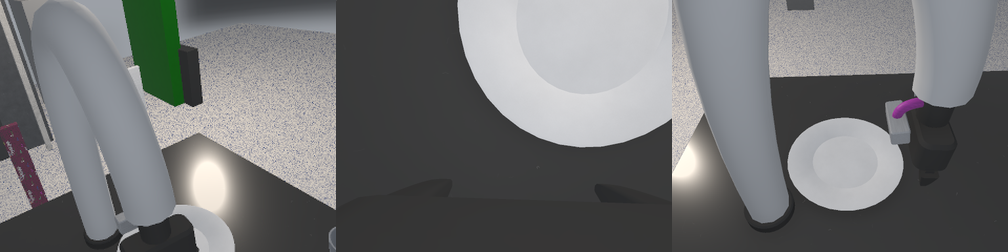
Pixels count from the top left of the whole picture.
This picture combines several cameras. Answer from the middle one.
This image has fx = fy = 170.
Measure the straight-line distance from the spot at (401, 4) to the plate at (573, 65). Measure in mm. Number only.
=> 180
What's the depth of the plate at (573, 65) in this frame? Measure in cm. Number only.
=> 17.3
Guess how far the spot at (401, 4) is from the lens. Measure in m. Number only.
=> 0.168
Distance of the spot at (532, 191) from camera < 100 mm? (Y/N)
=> N
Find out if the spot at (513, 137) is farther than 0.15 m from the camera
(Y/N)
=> Y
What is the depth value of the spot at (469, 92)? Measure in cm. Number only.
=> 18.2
